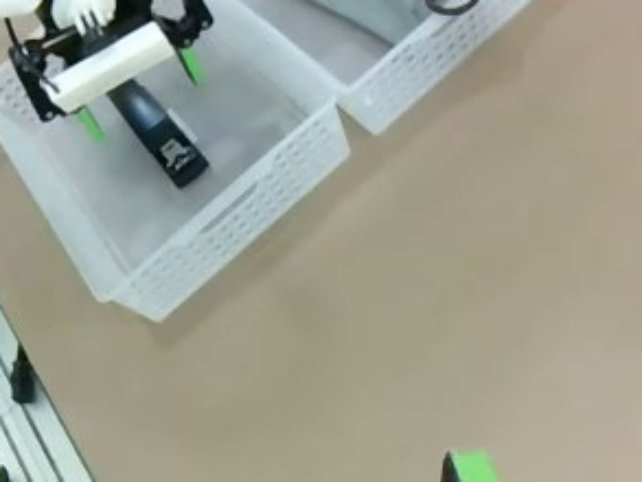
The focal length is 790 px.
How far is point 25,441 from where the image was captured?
0.733 metres

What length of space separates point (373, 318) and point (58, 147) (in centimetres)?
35.0

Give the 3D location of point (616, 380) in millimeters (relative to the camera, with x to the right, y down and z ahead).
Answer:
(181, 82, 457)

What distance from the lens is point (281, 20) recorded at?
67.3 cm

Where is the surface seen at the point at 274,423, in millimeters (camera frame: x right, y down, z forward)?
(-29, 120, 515)

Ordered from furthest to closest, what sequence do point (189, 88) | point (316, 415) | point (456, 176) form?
point (189, 88) > point (456, 176) > point (316, 415)

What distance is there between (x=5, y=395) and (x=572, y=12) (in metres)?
0.644

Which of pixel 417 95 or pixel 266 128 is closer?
pixel 417 95

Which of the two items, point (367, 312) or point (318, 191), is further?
point (318, 191)

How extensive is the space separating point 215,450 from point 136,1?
0.979 ft

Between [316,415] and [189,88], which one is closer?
[316,415]

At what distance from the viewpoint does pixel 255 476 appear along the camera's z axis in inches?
19.76

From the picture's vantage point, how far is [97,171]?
66.6 centimetres

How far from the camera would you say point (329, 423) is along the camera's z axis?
0.503 m

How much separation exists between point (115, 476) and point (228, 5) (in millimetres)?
364

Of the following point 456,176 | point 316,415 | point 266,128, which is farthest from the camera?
point 266,128

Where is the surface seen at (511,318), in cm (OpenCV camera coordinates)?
(12.2, 4.9, 49.6)

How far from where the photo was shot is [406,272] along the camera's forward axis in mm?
534

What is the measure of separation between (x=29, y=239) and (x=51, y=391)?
0.483ft

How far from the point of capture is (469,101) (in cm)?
57.6

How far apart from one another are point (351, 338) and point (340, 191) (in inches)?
4.46

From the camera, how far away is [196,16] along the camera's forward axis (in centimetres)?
56.1

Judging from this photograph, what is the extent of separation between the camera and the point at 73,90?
0.449 metres
